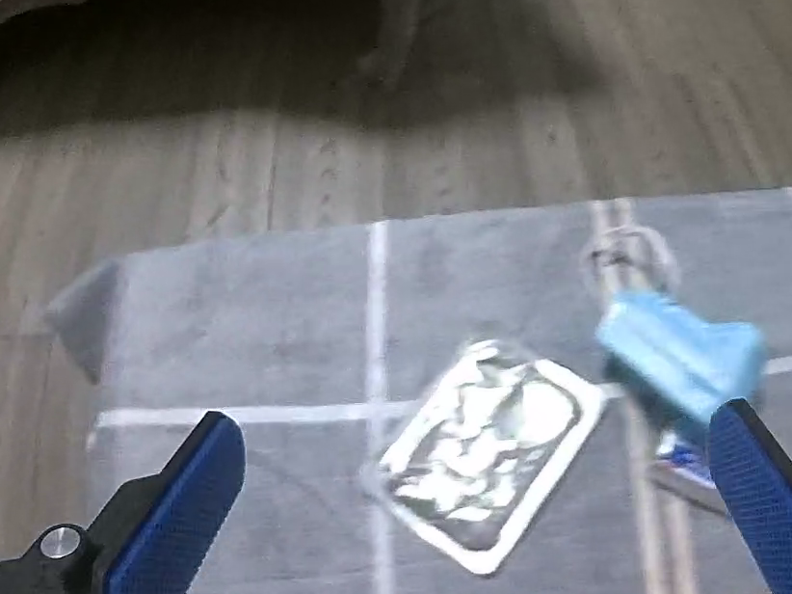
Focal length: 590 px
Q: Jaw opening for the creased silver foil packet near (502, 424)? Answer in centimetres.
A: 6.8 cm
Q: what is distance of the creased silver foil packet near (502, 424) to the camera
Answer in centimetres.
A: 25.4 cm
